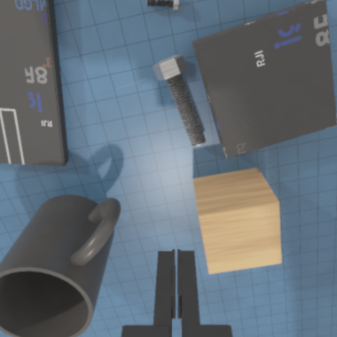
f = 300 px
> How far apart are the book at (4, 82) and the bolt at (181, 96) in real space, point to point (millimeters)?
Looks like 121 mm.
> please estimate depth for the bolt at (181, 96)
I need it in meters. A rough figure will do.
Around 0.21 m.
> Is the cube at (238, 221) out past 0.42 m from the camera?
no
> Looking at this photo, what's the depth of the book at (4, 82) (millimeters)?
205 mm from the camera.
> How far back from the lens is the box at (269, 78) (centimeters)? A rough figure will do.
The depth is 19 cm.
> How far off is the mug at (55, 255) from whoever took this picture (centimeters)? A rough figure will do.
Its depth is about 19 cm.
